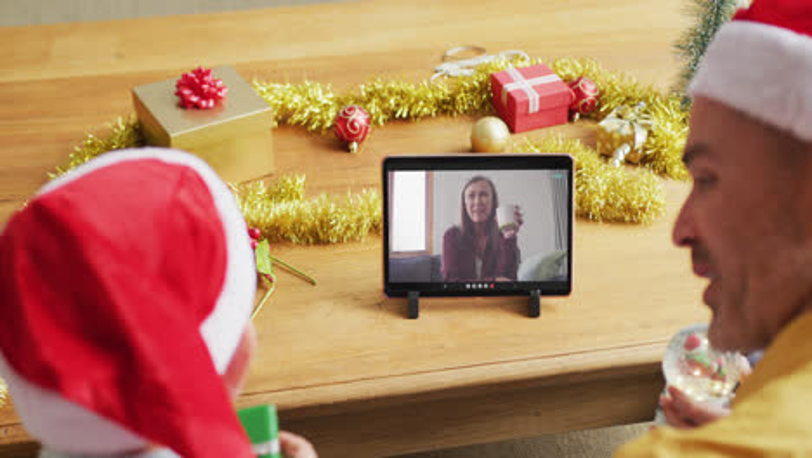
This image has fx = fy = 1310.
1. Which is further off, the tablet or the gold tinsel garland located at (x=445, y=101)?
the gold tinsel garland
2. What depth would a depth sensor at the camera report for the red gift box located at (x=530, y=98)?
203 cm
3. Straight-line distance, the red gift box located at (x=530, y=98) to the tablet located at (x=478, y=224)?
36 cm
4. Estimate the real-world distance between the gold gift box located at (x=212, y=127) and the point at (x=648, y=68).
77 cm
